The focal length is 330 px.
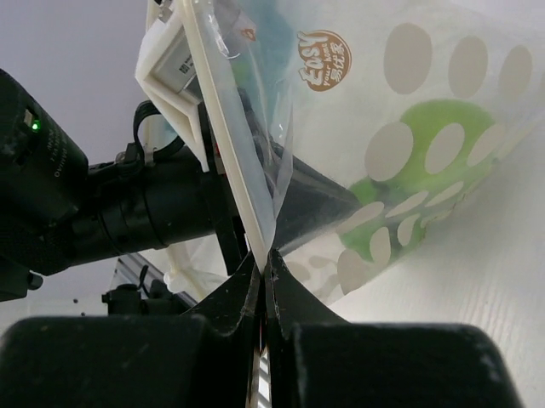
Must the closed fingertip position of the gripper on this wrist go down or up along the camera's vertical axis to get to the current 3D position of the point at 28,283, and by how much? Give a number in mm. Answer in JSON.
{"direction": "down", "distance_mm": 25}

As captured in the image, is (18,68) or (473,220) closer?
(473,220)

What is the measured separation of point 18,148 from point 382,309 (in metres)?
0.333

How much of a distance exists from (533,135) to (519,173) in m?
0.034

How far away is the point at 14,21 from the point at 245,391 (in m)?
0.804

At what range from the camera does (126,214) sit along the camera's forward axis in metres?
0.179

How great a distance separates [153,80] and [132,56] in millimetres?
725

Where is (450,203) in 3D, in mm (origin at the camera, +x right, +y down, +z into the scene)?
(167, -3, 311)

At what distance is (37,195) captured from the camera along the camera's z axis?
14.4 cm

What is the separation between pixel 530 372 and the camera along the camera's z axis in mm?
258

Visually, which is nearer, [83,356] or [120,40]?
[83,356]

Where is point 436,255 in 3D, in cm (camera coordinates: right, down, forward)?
(15.8, 4.7, 31.9)

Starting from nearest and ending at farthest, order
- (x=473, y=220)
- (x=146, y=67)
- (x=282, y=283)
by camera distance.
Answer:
(x=282, y=283) < (x=146, y=67) < (x=473, y=220)

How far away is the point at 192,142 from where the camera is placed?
0.156 metres

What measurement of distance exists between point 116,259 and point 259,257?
0.821 metres

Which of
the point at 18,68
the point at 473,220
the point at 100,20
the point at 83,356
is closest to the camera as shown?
the point at 83,356

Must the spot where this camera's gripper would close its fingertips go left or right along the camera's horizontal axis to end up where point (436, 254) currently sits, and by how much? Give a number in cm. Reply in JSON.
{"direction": "right", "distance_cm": 16.2}

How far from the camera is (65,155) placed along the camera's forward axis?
156 millimetres

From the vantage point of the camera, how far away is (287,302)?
0.085 m

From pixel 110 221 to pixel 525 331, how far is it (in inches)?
12.42

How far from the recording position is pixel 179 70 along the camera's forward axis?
0.446 ft

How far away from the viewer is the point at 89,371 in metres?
0.030

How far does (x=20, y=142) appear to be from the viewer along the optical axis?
128 mm

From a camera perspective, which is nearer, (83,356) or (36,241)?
(83,356)

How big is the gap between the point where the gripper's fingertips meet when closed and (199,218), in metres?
0.054

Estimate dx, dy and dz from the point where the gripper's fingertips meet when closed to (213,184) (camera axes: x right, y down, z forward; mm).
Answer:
(-26, -32, 20)

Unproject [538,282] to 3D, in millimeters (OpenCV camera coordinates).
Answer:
(212, 60, 263)
